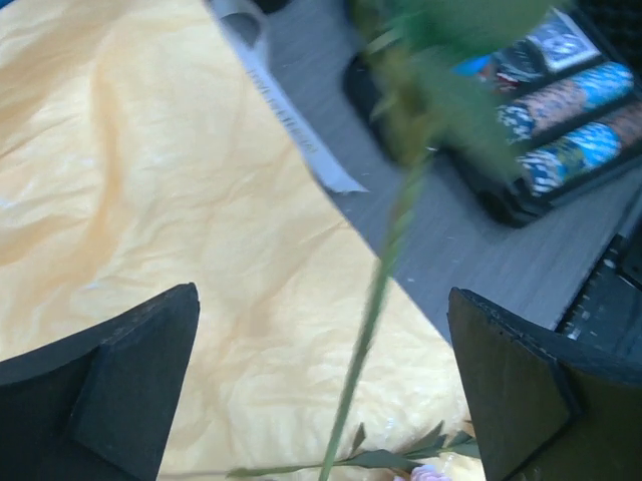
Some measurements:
how far do I still have to push forward to be even with the green flower stem at (342, 416)
Use meters. Roughly is fine.
=> approx. 0.03 m
Which direction, left or right, aligns the end effector with the green flower stem at (342, 416)?
=> right
